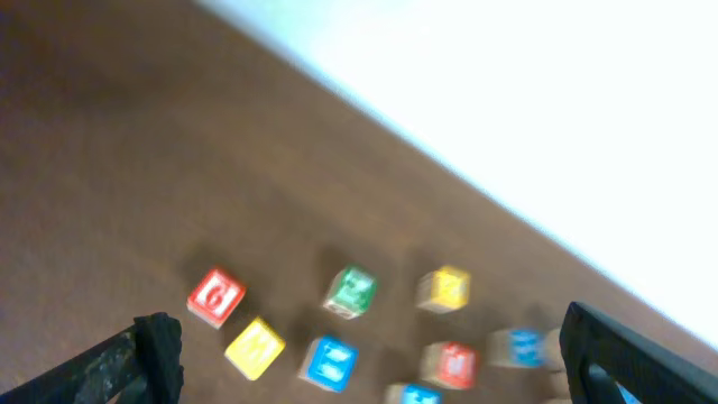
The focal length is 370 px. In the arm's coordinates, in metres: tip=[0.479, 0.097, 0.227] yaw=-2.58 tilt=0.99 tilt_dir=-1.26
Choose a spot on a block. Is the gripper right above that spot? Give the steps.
Block: at (252, 351)
Going straight down, the gripper lands at: (260, 371)
Gap right in the picture ~ -0.007 m
Gap up in the picture ~ 0.013 m
Picture right, in the arm's axes = (cos(yaw), sin(yaw)) = (cos(-2.58), sin(-2.58)) = (-0.846, -0.533)
Picture up, in the arm's axes = (-sin(yaw), cos(yaw)) = (0.533, -0.846)
Move = gap right * picture right + gap up * picture up = -0.007 * (-0.846, -0.533) + 0.013 * (0.533, -0.846) = (0.013, -0.007) m
Target = tip + move = (0.479, 0.097) + (0.013, -0.007) = (0.492, 0.090) m
Distance to move = sqrt(0.013**2 + (-0.007)**2) = 0.015 m
Lined up (within 0.02 m)? 0.015 < 0.02, so yes
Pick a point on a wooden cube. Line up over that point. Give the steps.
Wooden cube: at (450, 357)
Going straight down, the gripper lands at: (260, 371)
Gap right in the picture ~ 0.161 m
Gap up in the picture ~ 0.016 m
Picture right, in the arm's axes = (cos(yaw), sin(yaw)) = (cos(-2.58), sin(-2.58)) = (-0.846, -0.533)
Picture up, in the arm's axes = (-sin(yaw), cos(yaw)) = (0.533, -0.846)
Move = gap right * picture right + gap up * picture up = 0.161 * (-0.846, -0.533) + 0.016 * (0.533, -0.846) = (-0.128, -0.099) m
Target = tip + move = (0.479, 0.097) + (-0.128, -0.099) = (0.351, -0.002) m
Distance to move = sqrt((-0.128)**2 + (-0.099)**2) = 0.162 m
Lined up already (within 0.02 m)? 0.162 >= 0.02, so no
